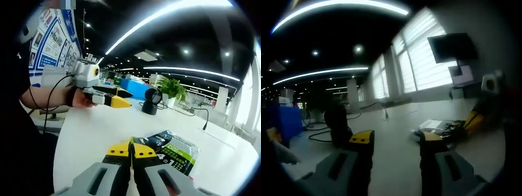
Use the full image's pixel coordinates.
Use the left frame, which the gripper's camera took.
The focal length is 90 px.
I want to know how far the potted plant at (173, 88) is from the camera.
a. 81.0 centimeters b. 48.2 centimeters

a. 81.0 centimeters

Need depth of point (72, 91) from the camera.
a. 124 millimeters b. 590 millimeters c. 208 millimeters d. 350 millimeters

c. 208 millimeters

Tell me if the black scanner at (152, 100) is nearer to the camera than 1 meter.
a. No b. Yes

b. Yes

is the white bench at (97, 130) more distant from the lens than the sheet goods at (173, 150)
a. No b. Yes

b. Yes

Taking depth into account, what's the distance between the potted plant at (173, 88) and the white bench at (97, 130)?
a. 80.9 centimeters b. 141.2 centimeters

a. 80.9 centimeters

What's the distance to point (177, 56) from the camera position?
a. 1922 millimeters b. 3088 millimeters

b. 3088 millimeters

